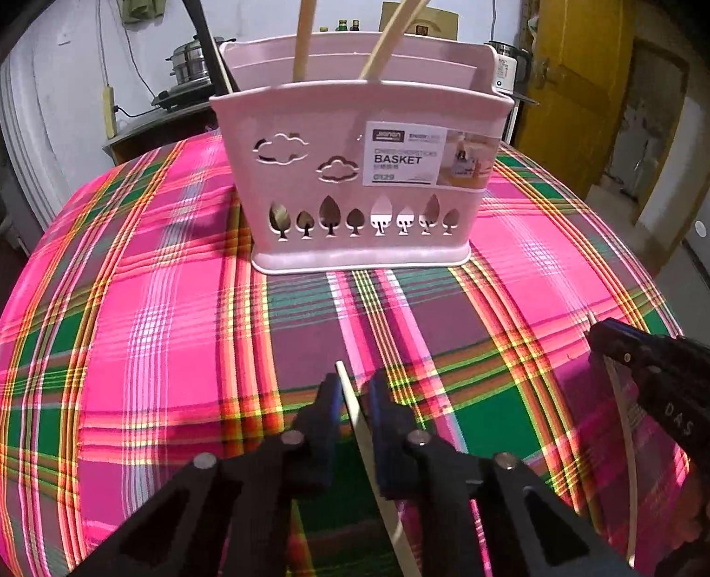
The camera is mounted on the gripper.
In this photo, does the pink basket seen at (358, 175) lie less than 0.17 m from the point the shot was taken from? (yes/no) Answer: Yes.
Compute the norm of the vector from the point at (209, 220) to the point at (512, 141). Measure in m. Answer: It's about 1.432 m.
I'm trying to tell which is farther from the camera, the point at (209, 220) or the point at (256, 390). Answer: the point at (209, 220)
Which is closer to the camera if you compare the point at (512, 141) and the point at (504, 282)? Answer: I'd say the point at (504, 282).
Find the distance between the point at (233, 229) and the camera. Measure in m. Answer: It's 0.203 m away.
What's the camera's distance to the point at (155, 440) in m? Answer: About 0.100 m.
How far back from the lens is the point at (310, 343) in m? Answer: Roughly 0.139 m.
